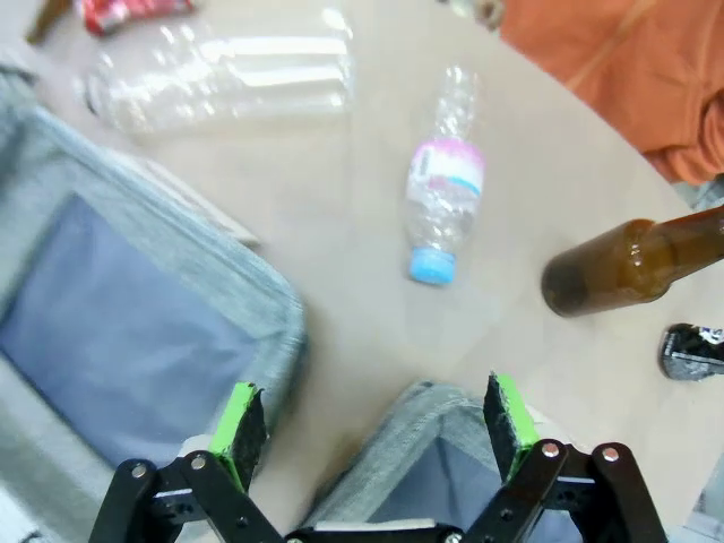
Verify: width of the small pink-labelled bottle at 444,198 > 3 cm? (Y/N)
Y

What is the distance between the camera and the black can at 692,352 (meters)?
0.280

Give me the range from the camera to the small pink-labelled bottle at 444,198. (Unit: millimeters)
279

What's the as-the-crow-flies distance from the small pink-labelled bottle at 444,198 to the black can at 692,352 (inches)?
10.6

